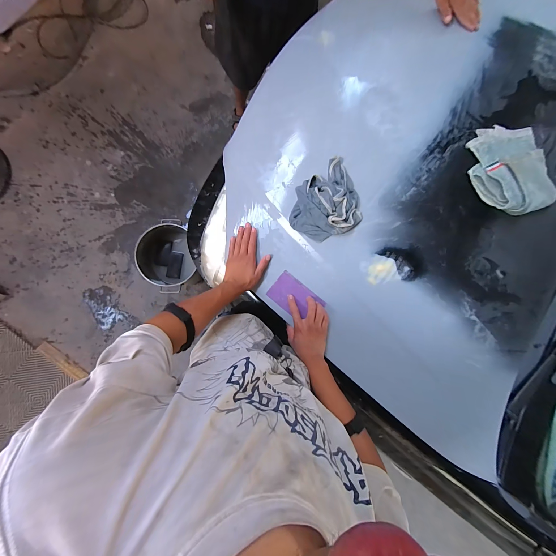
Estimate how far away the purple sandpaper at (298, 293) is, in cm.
64.4
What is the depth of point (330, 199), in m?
0.588
